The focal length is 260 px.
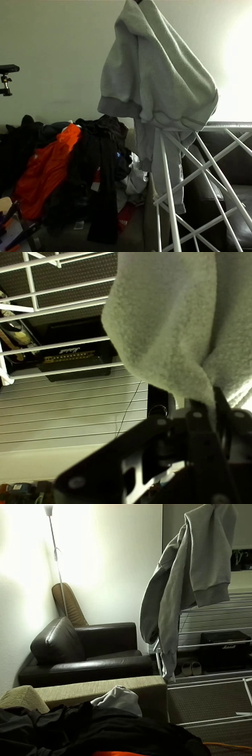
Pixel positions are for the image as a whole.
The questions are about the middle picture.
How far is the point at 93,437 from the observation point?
5.476 ft

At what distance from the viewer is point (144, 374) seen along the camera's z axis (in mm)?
152

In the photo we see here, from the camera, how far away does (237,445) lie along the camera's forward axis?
0.359 ft

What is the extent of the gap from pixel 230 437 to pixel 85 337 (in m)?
1.821

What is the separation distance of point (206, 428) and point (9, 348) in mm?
2355

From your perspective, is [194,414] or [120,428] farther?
[120,428]

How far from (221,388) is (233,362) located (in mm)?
17

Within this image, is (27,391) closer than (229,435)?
No

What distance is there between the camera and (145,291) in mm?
154

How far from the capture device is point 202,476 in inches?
2.97

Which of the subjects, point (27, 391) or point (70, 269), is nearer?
point (70, 269)

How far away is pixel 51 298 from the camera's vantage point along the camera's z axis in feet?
6.004

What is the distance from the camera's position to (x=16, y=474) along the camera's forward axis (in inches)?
70.11

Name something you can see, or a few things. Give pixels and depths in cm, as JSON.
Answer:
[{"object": "jersey", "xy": [160, 315], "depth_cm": 15.4}]

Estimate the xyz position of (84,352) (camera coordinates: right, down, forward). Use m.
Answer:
(-0.273, -0.171, 1.757)

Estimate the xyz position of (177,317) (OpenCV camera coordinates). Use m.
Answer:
(0.030, -0.035, 0.147)

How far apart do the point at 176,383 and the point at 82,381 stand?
1840 millimetres

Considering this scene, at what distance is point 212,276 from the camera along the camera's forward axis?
144mm
